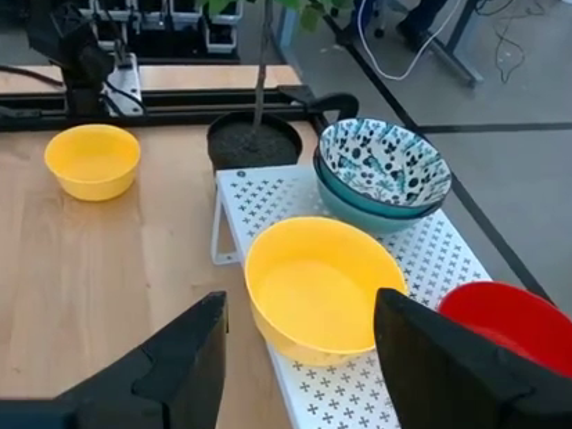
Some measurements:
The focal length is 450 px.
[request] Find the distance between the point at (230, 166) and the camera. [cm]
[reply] 53.8 cm
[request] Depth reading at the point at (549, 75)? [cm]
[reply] 319.0 cm
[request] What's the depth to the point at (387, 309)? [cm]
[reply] 9.7 cm
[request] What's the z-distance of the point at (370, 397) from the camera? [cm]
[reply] 31.5 cm
